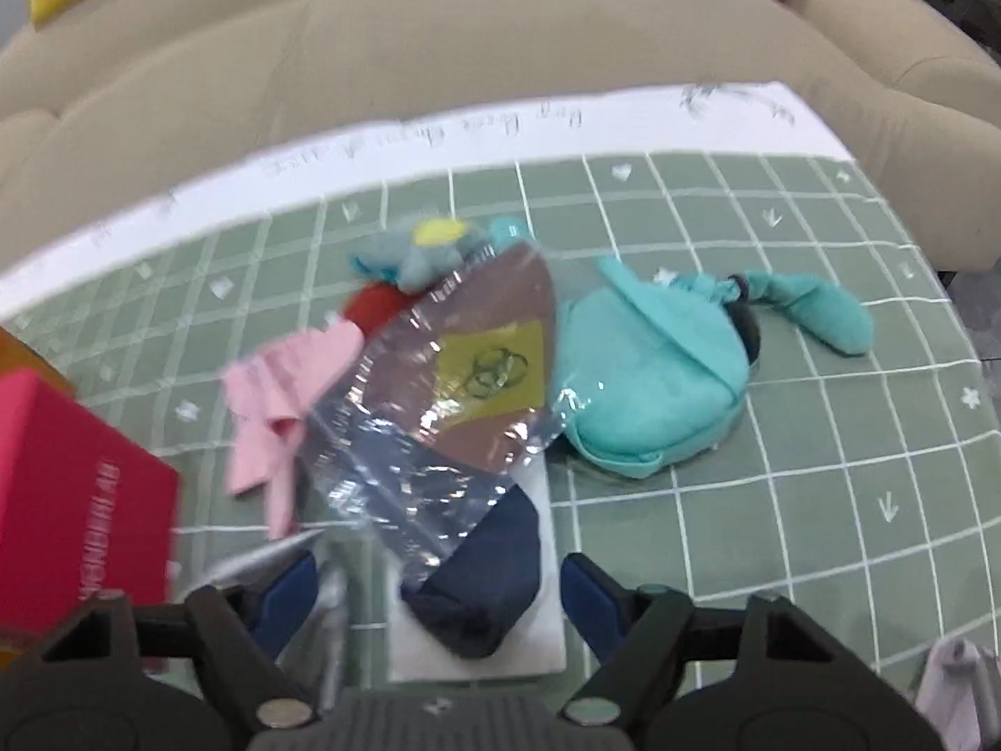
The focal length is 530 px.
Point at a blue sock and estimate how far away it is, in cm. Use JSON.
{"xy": [483, 583], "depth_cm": 18.8}
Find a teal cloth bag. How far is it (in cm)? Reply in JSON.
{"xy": [651, 379], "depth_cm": 21.0}
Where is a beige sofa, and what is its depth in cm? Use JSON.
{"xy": [447, 57], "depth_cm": 43.9}
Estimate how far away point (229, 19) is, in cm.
74.0
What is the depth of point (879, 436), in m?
0.20
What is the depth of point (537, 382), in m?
0.20
